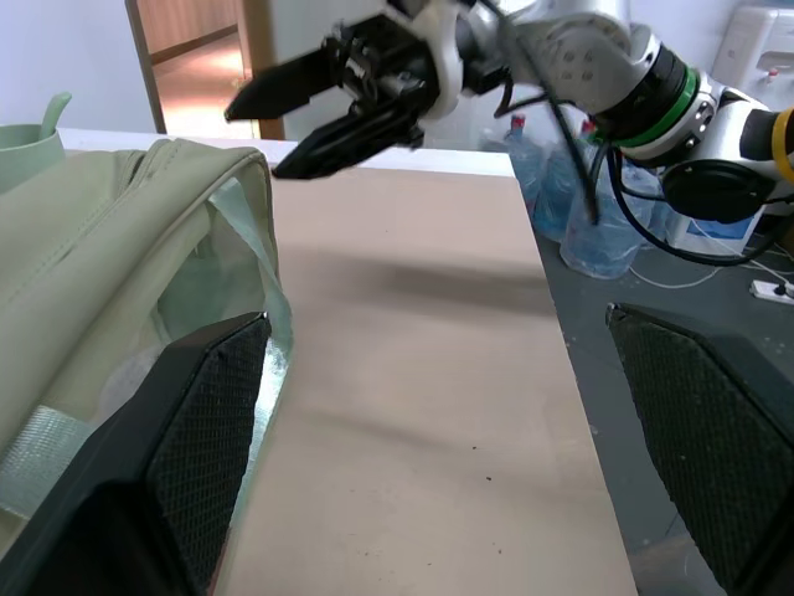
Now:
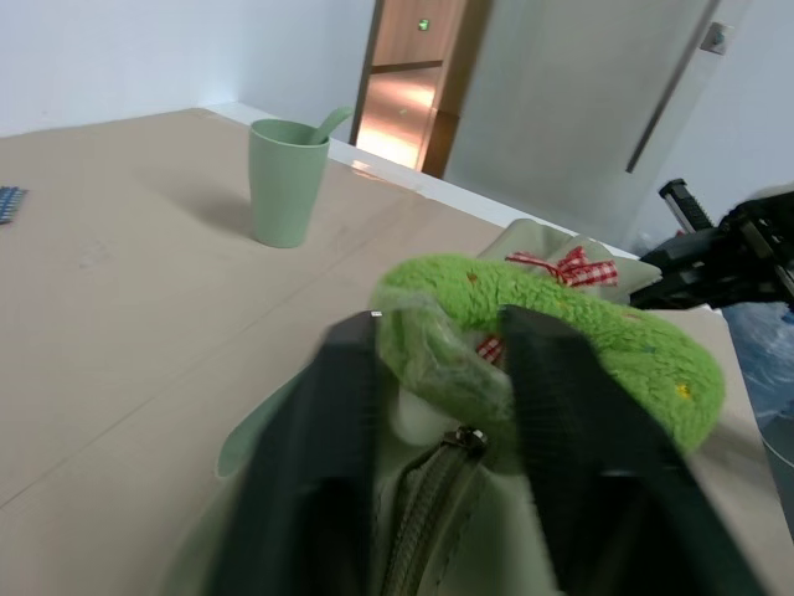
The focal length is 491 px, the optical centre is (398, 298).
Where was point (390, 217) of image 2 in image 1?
hidden
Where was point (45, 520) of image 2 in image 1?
out of view
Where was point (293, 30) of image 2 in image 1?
[27, 28]
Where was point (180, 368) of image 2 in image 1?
out of view
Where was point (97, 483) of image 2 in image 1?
out of view
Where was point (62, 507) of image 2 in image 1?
out of view
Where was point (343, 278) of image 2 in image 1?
hidden
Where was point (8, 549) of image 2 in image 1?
out of view
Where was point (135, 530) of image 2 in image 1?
out of view
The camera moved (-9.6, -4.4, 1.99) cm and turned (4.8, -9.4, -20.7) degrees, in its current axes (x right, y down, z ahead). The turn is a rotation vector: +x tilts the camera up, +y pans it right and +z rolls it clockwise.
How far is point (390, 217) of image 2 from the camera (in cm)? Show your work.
Match in image 1: hidden, so can't triangulate
Estimated depth ≈ 59.3 cm
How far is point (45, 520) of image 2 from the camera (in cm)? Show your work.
Match in image 1: out of view, so can't triangulate
Estimated depth ≈ 21.8 cm
